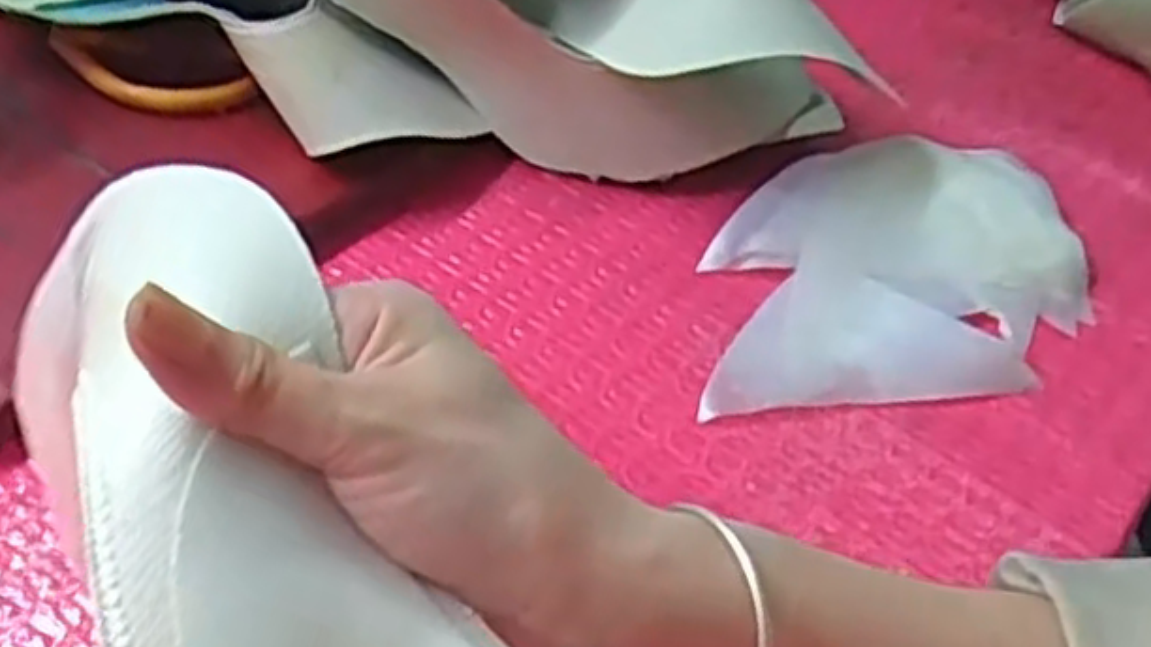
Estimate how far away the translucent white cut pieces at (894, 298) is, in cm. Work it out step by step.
Opposite edges: (700, 271), (1079, 237)
True size ~ 16.4 cm
Size in pixels = sqrt((1079 - 700)**2 + (271 - 237)**2) = 381 px
Focal length ~ 1240 px
Depth = focal length * true size / size in pixels = 1240 * 16.4 / 381 = 53.4 cm
